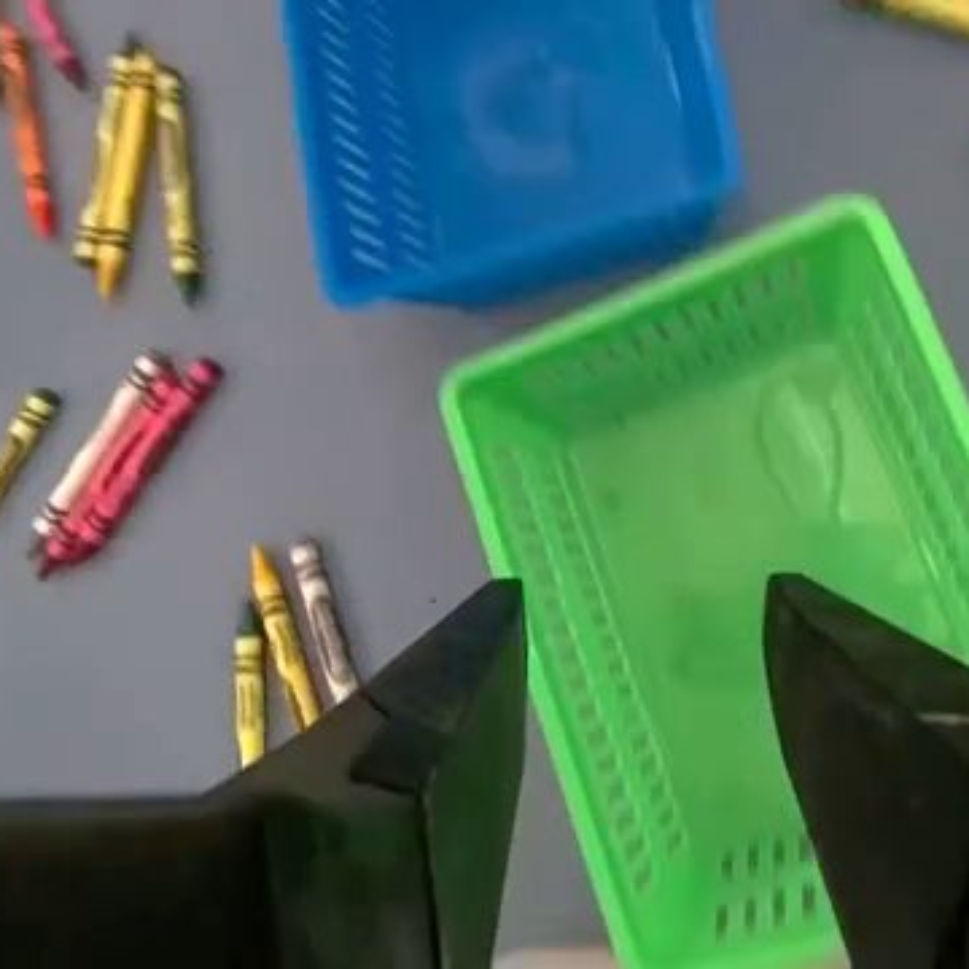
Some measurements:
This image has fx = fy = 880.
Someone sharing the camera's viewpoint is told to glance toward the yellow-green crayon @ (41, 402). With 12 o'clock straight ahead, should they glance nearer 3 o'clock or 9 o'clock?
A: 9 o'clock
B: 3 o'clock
A: 9 o'clock

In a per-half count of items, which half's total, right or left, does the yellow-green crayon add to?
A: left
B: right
A: left

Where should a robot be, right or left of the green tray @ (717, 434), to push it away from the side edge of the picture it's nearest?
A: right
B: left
A: right

